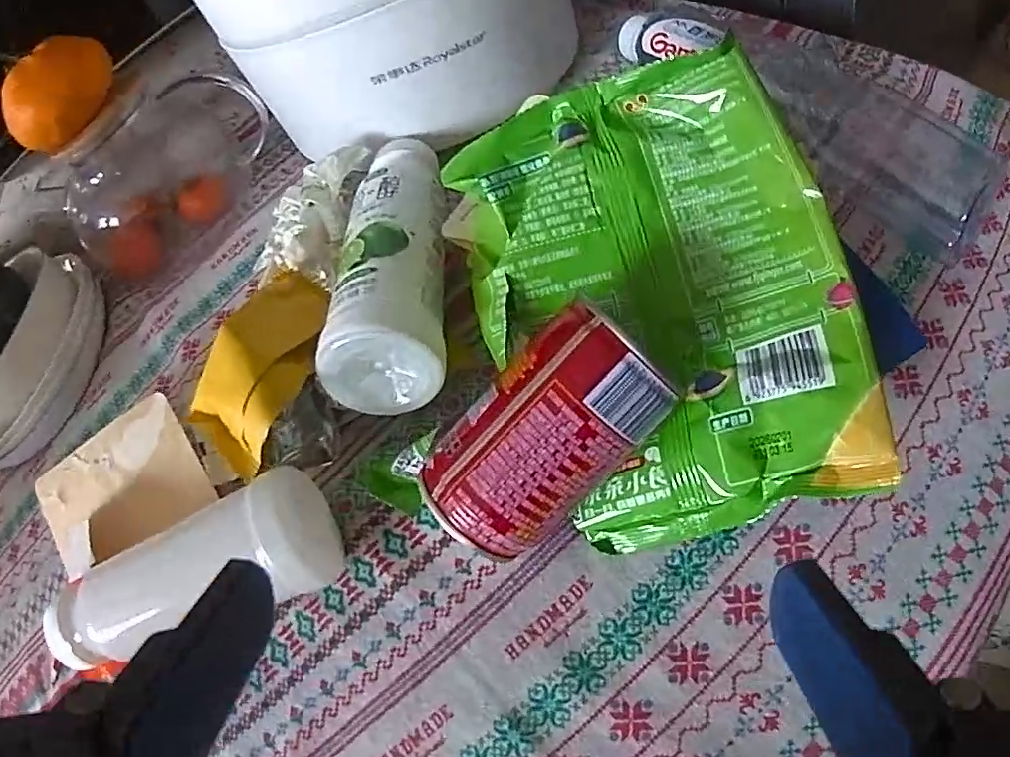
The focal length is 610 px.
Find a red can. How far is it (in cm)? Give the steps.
Position in the image: (545, 439)
Endpoints: (451, 534), (631, 344)
Apparent size = sqrt((631 - 451)^2 + (534 - 344)^2) = 262 px
True size ≈ 8.2 cm
Distance = focal length * true size / apparent size = 610 * 8.2 / 262 = 19.1 cm
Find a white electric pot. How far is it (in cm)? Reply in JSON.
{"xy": [396, 21], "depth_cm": 25.6}
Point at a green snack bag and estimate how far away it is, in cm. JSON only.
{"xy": [675, 270], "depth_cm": 21.9}
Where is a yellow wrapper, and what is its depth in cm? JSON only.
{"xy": [262, 369], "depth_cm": 21.5}
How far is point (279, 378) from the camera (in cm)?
21.8
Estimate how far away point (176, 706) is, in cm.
7.4
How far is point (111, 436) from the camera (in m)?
0.270
